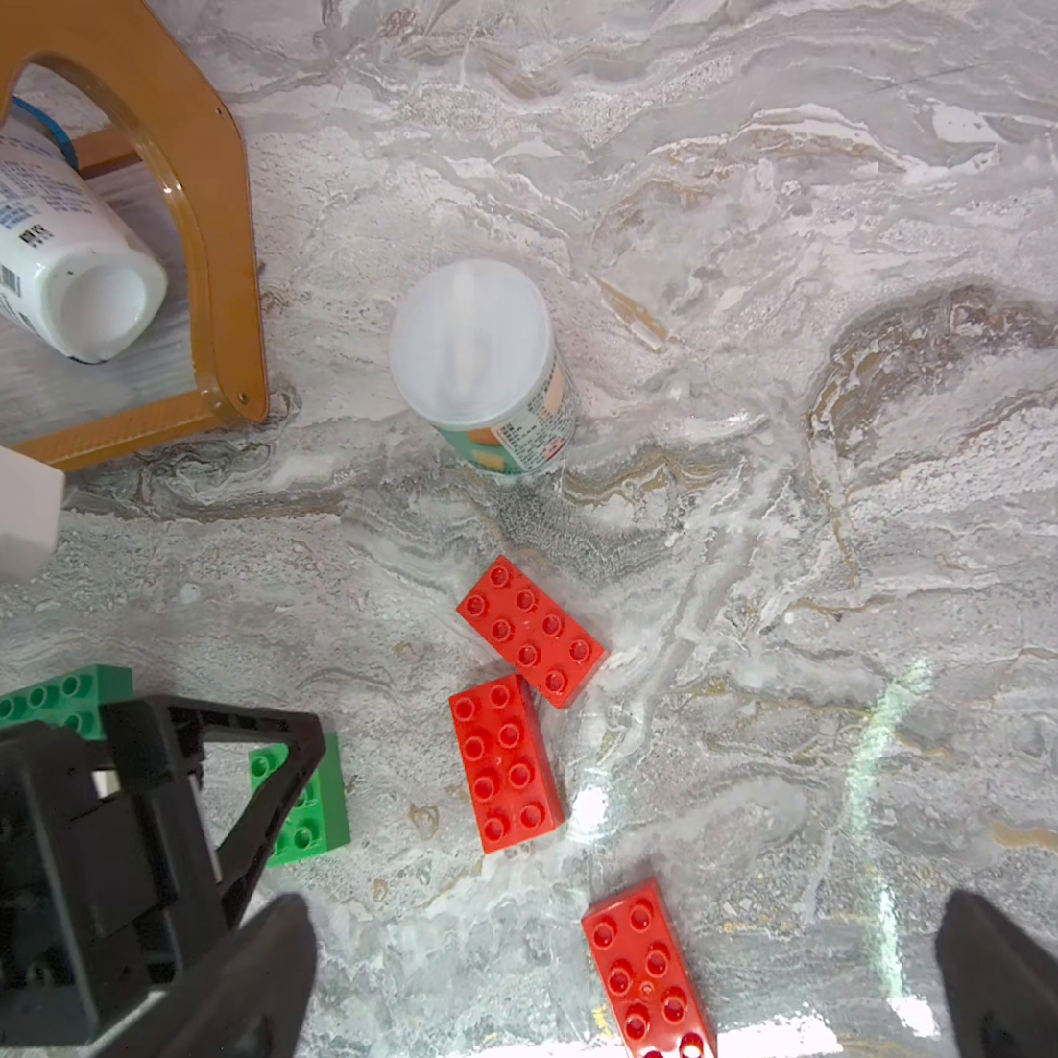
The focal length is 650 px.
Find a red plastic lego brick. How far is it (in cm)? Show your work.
Pixel: (654, 1001)
Edge pixels: (611, 1003), (687, 974)
Apparent span = sqrt((687 - 611)**2 + (1003 - 974)**2) = 81 px
Physical span ~ 3.2 cm
Distance = focal length * physical span / apparent span = 650 * 3.2 / 81 = 25.7 cm
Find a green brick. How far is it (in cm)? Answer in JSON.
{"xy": [315, 829], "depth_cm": 27.9}
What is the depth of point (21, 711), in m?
0.29
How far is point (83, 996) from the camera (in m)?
0.14
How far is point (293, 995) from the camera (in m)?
0.09
